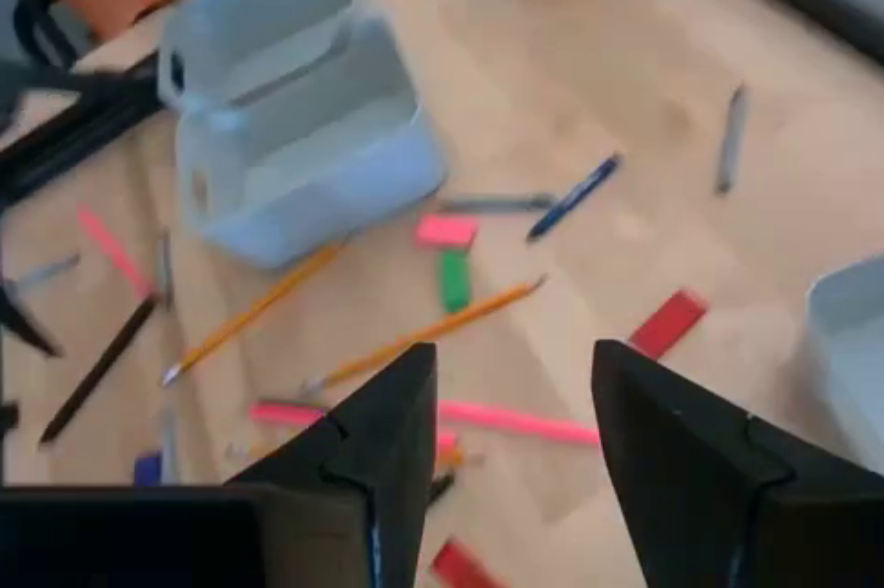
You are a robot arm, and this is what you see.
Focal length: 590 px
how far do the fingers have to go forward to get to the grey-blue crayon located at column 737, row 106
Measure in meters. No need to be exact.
0.33

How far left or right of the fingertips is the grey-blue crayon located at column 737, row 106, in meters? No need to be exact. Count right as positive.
0.19

